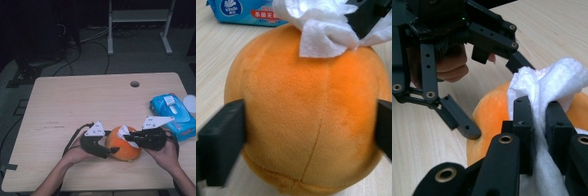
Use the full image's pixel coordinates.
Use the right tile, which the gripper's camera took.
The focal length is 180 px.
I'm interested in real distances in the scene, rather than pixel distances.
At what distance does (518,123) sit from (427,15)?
0.430ft

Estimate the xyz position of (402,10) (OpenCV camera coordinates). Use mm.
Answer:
(-72, -72, 159)

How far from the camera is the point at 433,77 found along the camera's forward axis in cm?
14.5

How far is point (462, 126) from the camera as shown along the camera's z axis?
0.135m

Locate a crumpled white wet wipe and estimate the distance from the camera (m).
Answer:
(548,86), 0.093 m

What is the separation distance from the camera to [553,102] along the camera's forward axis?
0.092 m

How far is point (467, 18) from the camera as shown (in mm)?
171

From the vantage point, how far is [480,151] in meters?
0.106

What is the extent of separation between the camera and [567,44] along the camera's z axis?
330mm

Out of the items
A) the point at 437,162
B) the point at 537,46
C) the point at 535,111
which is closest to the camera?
the point at 535,111

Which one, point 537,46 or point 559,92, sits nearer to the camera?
point 559,92

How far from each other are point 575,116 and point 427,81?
0.111 metres

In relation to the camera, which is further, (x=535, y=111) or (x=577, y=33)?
(x=577, y=33)

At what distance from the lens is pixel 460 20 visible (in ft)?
0.549

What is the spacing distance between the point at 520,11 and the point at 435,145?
39.7 cm

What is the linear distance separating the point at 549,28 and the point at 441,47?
30.0 cm

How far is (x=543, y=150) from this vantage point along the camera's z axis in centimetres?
7.8

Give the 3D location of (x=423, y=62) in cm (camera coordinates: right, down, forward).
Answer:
(-5.2, -2.8, 14.9)
